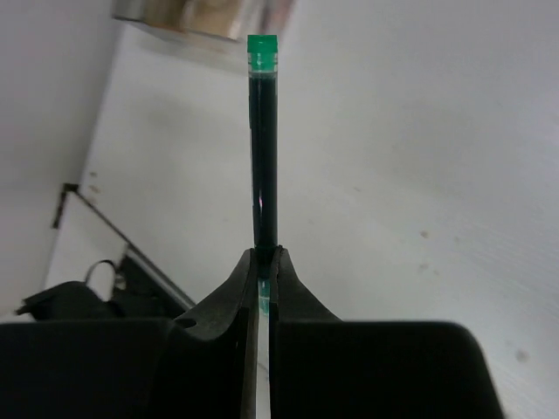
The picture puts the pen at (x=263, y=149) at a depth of 0.121 m.
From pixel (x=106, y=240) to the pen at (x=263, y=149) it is 0.503 m.
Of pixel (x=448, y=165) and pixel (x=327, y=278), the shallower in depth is pixel (x=448, y=165).
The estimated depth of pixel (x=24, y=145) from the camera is 0.540 m.
